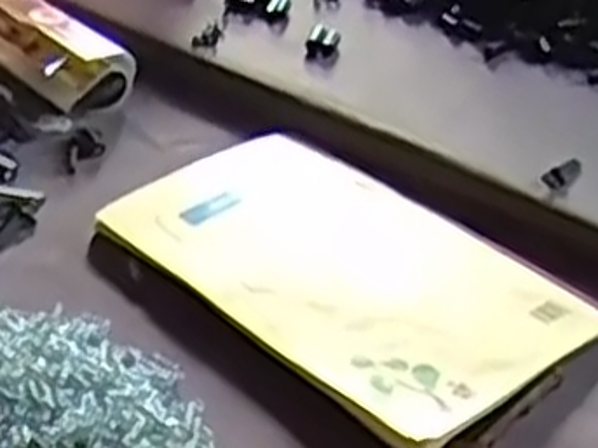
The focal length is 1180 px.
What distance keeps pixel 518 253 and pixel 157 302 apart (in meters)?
0.18

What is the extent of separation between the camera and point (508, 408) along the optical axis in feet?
1.59

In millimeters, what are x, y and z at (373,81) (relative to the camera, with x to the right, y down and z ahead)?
(43, -83, 690)

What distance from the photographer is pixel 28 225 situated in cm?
57.4

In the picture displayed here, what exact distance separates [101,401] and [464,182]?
9.75 inches

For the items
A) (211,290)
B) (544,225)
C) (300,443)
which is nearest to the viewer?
(300,443)

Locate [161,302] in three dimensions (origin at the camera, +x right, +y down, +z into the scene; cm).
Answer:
(-6.2, 3.5, 53.0)

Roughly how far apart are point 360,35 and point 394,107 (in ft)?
0.29

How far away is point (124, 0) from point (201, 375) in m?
0.33

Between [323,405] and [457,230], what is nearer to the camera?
[323,405]

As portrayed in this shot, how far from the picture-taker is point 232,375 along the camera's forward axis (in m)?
0.50

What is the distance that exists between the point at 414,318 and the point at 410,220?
9.7 centimetres

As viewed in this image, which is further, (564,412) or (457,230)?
(457,230)

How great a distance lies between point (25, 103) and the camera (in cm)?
66.4

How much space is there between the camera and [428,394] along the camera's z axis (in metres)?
0.48

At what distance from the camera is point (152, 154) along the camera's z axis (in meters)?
0.64

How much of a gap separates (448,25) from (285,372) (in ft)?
1.09

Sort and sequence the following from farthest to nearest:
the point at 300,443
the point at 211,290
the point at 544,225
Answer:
1. the point at 544,225
2. the point at 211,290
3. the point at 300,443

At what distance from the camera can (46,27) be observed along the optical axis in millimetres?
673

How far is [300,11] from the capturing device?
747mm

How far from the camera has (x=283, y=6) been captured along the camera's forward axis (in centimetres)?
75.0

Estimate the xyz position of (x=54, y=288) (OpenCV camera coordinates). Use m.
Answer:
(-0.112, 0.030, 0.540)

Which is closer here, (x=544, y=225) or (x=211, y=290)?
(x=211, y=290)
